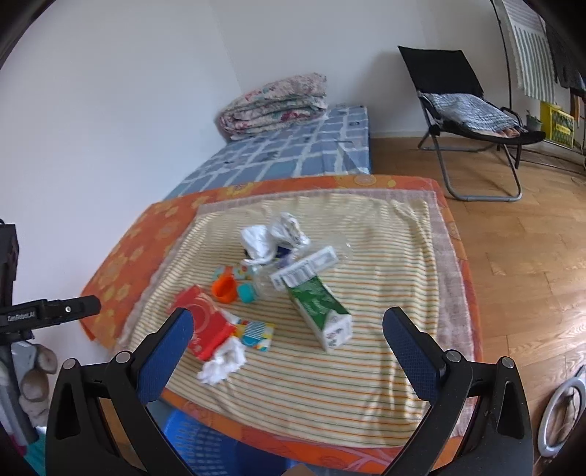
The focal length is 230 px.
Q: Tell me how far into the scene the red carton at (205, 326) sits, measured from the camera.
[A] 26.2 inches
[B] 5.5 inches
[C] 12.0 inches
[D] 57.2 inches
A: C
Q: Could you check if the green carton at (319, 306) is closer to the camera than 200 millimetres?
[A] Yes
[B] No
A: B
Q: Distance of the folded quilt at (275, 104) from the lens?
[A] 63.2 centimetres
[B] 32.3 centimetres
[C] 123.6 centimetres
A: C
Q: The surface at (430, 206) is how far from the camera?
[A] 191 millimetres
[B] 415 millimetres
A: B
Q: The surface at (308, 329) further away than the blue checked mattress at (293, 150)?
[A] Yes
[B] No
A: B
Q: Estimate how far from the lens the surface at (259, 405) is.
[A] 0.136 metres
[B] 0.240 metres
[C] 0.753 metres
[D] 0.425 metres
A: B
